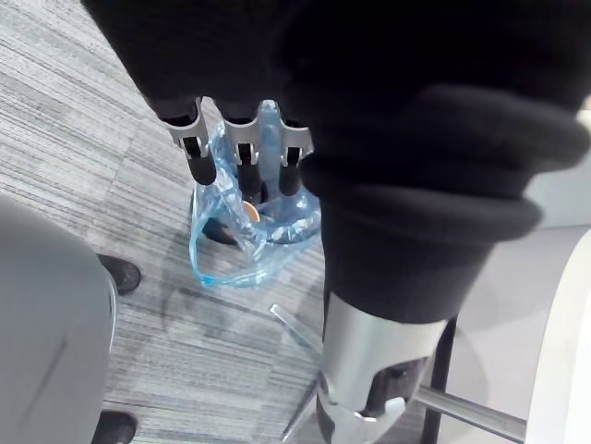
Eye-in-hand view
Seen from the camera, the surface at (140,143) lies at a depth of 548 mm.
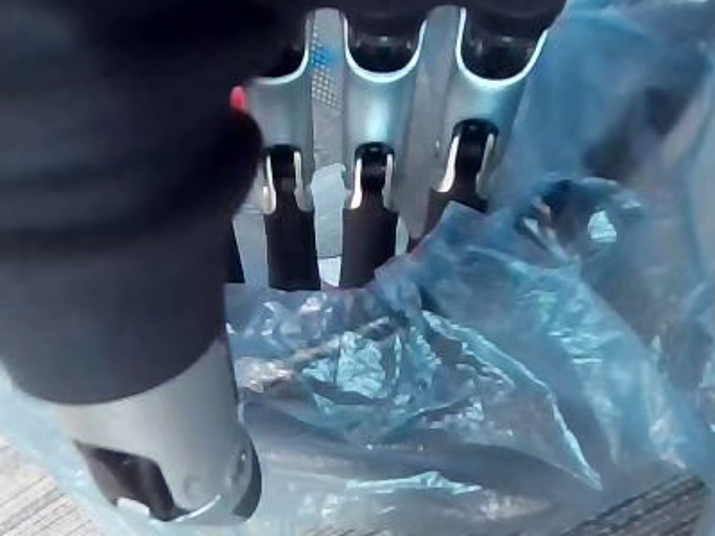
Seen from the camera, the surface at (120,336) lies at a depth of 60 mm.
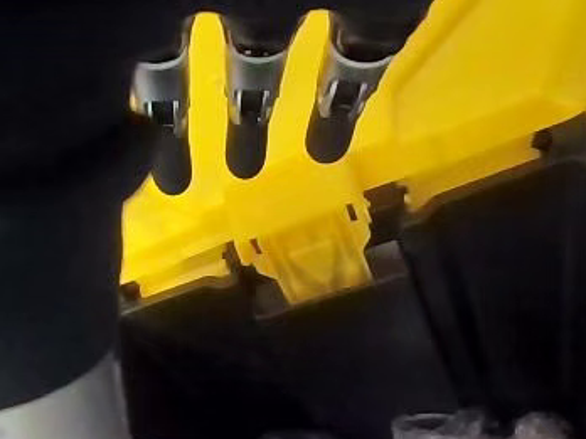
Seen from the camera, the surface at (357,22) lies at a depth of 92 mm.
